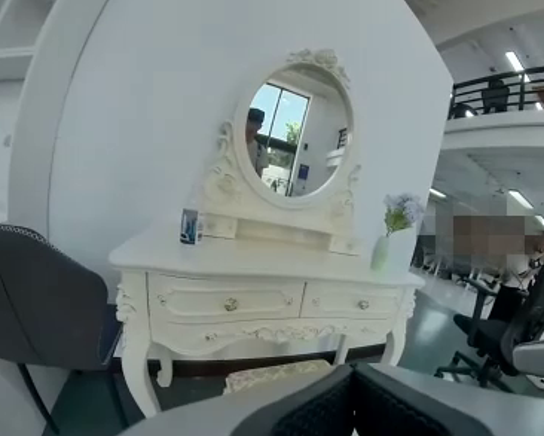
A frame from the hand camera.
Query: Tell me whether point [152, 344] is closer to the camera than point [454, 124].
Result: Yes
Query: i need the depth for point [541, 295]
Answer in cm. Roughly is fine.
Result: Point [541, 295] appears at a camera distance of 51 centimeters.
Query: Let me know whether point [400, 78] is farther from the camera than 70 centimeters.
Result: Yes
